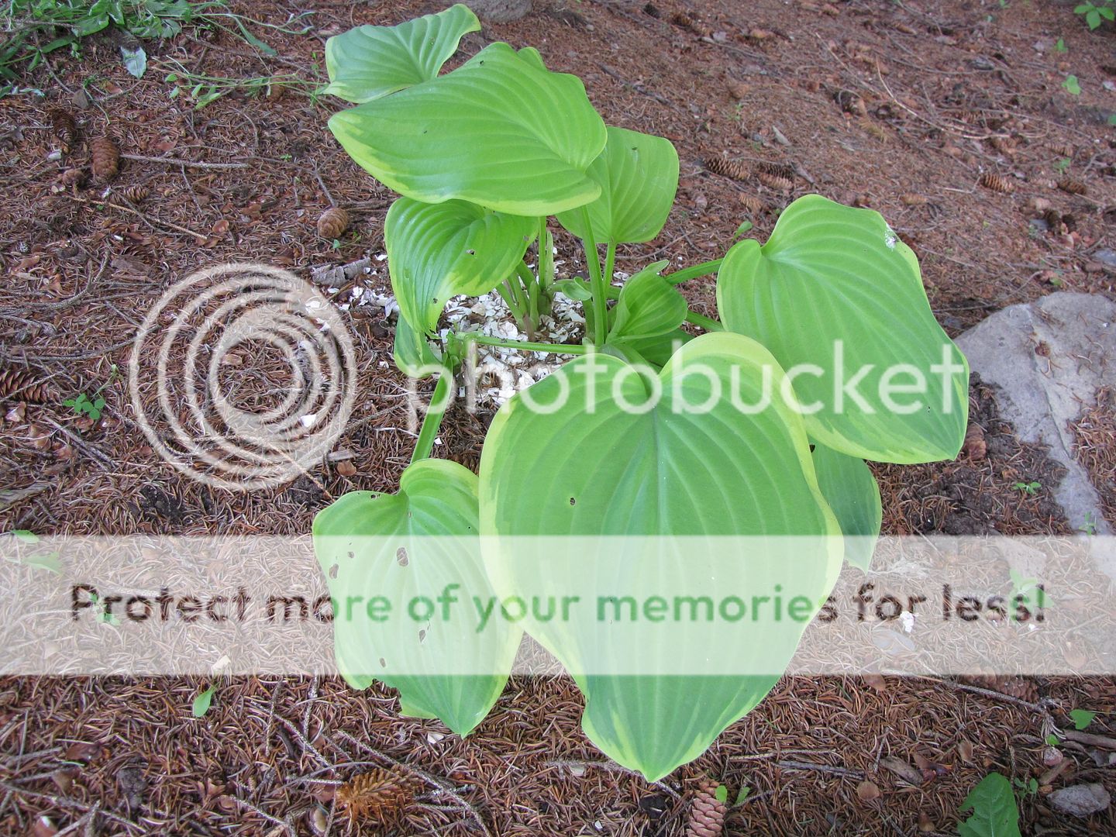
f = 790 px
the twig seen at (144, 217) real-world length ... 5.3in
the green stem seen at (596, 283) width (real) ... 0.3in
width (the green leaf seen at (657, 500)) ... 8.0in
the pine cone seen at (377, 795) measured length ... 2.0in
